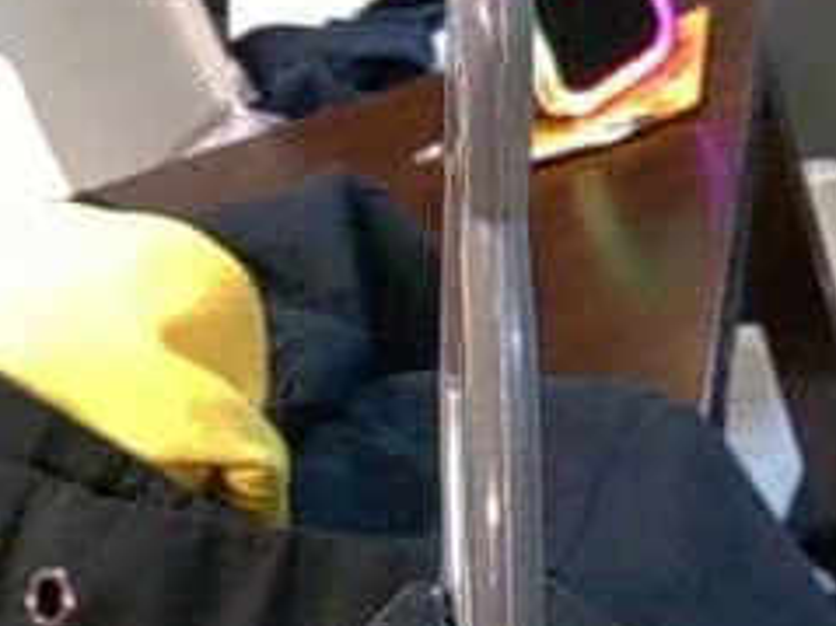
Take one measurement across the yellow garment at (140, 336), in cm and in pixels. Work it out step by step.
True size ≈ 5.5 cm
Edges: (90, 424), (198, 236)
Size in pixels = √((198 - 90)² + (424 - 236)²) = 217 px
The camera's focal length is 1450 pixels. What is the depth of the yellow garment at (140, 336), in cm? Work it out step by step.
Depth = focal length · true size / size in pixels = 1450 · 5.5 / 217 = 36.8 cm
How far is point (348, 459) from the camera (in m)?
0.40
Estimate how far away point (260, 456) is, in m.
0.35
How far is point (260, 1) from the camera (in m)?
1.34
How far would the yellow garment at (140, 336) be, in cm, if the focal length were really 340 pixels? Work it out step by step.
Depth = focal length · true size / size in pixels = 340 · 5.5 / 217 = 8.6 cm
